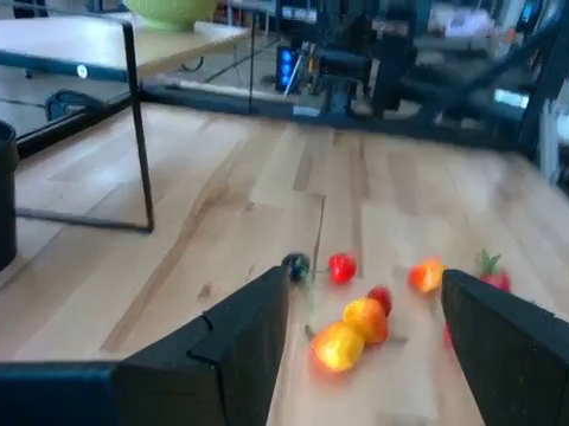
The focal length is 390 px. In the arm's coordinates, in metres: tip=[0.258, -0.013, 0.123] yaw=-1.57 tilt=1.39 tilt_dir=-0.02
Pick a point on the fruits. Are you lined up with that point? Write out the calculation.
Fruits: at (352, 320)
Spot straight below the gripper: below the image
Error right in the image ~ 0.020 m
Error up in the image ~ 0.111 m
Image right, in the arm's axes = (cos(yaw), sin(yaw)) = (cos(-1.57), sin(-1.57)) = (0.001, -1.000)
Image up, in the arm's axes = (-sin(yaw), cos(yaw)) = (1.000, 0.001)
Move = error right * image right + error up * image up = 0.020 * (0.001, -1.000) + 0.111 * (1.000, 0.001) = (0.111, -0.020) m
Target = tip + move = (0.258, -0.013) + (0.111, -0.020) = (0.369, -0.033) m
Distance to move = sqrt(0.111**2 + (-0.020)**2) = 0.113 m
Lined up (within 0.02 m)? 0.113 >= 0.02, so no
